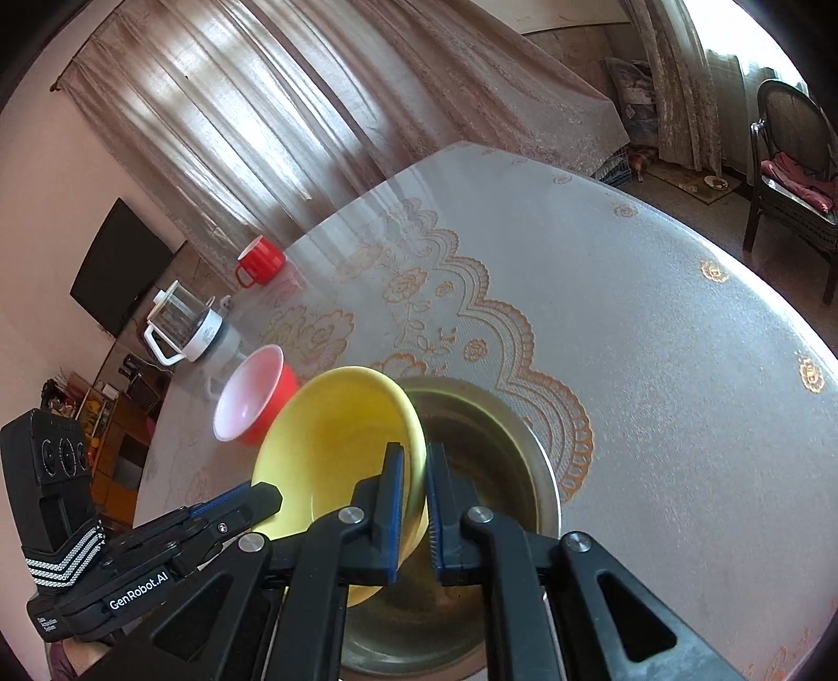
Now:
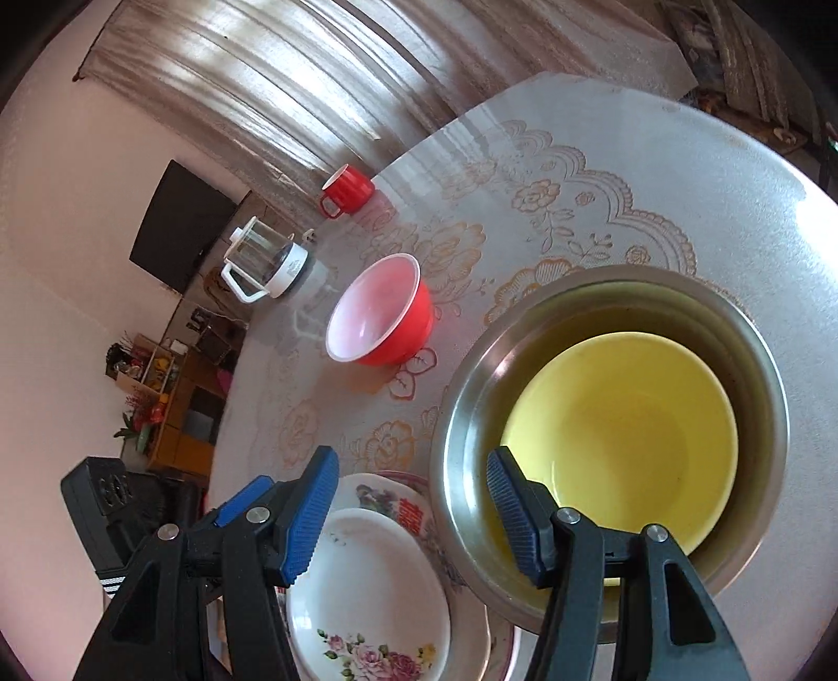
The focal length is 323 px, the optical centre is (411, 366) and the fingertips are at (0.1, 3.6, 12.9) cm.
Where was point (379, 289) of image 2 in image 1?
[257, 376]
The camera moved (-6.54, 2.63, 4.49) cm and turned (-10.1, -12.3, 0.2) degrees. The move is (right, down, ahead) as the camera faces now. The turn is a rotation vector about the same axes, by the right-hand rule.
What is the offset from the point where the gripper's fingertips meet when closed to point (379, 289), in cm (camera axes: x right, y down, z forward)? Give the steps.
Same point in image 1: (257, 376)
Lens distortion: too large to triangulate
Estimated depth ~ 32.5 cm
Right of the camera ~ -3.3 cm
Down from the camera ~ -7.9 cm
From the fingertips = (right, down, depth) - fingertips = (-3.3, -7.9, 32.5) - (0.1, 3.6, 12.9) = (-3.4, -11.5, 19.6) cm
Between the fingers? no
